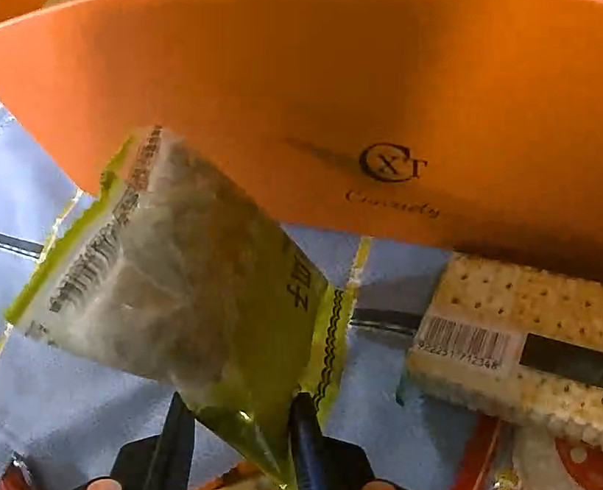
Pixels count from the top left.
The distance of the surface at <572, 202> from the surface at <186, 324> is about 0.115 meters.
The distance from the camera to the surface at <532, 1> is 0.073 meters.
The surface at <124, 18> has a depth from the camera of 0.105 meters.
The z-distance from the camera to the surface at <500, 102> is 0.099 meters.
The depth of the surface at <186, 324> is 0.088 meters.
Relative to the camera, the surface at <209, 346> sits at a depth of 0.092 meters.
